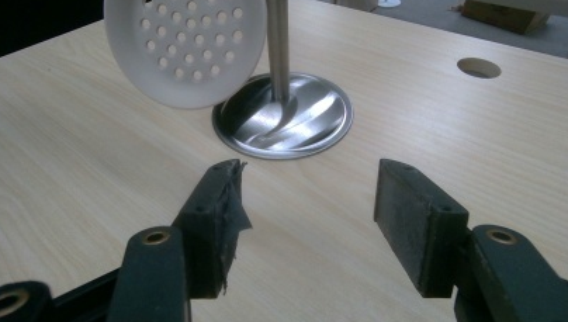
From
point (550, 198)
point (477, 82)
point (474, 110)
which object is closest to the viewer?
point (550, 198)

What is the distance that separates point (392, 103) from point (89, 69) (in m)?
0.382

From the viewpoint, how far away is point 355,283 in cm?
19.9

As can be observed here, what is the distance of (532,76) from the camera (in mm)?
358

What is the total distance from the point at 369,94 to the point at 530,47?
1879mm

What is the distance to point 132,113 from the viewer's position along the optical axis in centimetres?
33.0

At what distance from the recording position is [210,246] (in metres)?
0.070

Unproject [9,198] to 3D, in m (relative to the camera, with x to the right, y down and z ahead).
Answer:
(-0.231, 0.032, 0.254)

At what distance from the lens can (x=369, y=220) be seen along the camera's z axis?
232 mm

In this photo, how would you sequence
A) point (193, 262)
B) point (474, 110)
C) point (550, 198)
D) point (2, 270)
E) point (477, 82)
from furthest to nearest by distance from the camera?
point (477, 82) > point (474, 110) > point (550, 198) > point (2, 270) > point (193, 262)

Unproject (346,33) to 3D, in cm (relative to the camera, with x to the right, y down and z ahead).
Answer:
(9.1, -18.7, 44.7)

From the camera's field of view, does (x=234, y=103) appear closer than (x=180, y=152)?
No

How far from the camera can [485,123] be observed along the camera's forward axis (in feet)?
0.996

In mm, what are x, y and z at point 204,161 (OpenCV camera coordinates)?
(-72, 0, 278)

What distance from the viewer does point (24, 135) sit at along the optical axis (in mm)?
309

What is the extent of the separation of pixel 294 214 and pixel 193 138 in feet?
0.433

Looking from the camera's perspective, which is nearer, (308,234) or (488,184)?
(308,234)

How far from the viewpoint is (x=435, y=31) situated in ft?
1.458

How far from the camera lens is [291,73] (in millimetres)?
362

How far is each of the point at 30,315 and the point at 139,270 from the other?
17 millimetres

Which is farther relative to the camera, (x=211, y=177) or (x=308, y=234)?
(x=308, y=234)

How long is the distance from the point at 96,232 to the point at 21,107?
8.73 inches

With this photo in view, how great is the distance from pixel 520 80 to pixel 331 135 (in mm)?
249
